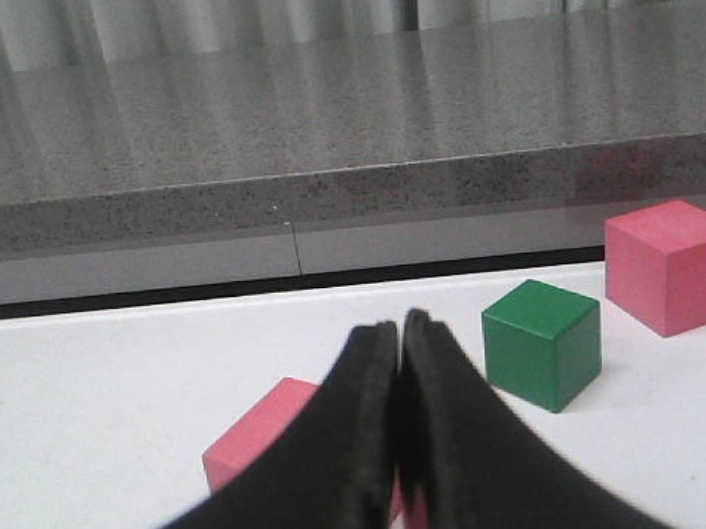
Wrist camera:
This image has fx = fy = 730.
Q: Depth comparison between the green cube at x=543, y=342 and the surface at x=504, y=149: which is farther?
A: surface at x=504, y=149
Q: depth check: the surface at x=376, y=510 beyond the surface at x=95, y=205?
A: no
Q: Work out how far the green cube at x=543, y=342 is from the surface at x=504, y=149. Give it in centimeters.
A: 18.2
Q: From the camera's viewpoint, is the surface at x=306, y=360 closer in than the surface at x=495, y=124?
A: yes
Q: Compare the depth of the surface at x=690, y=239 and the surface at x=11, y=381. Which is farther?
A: surface at x=11, y=381
